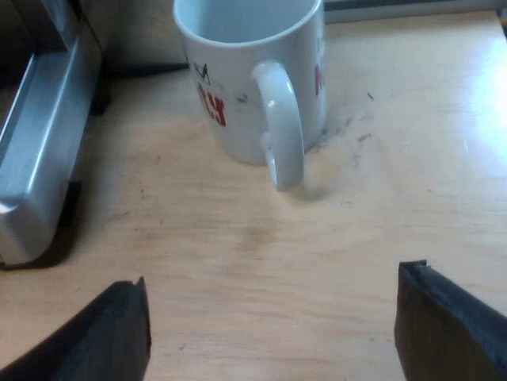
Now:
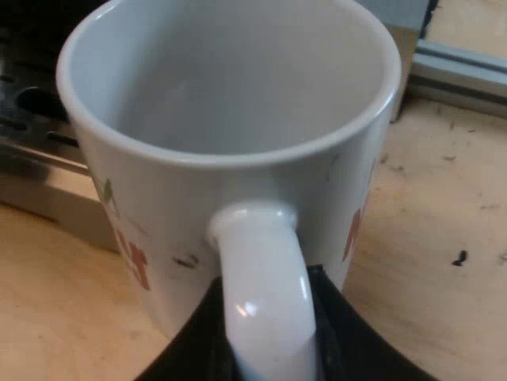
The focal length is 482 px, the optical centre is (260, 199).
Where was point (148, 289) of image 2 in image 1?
moved
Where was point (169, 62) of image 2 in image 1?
out of view
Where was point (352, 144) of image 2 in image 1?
moved
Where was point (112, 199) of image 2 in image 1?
moved
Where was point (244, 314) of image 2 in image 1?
moved
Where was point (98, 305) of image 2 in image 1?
out of view
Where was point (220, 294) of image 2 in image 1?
on the gripper
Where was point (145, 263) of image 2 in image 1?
moved
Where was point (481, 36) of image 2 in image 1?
out of view
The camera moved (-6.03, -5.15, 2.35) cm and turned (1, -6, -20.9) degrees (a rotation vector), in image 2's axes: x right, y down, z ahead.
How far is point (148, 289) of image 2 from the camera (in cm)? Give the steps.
In image 1: it moved, so can't triangulate
Depth by eye ≈ 14.5 cm
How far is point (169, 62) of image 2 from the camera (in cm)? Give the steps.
In image 1: out of view, so can't triangulate
Depth by eye ≈ 15.7 cm
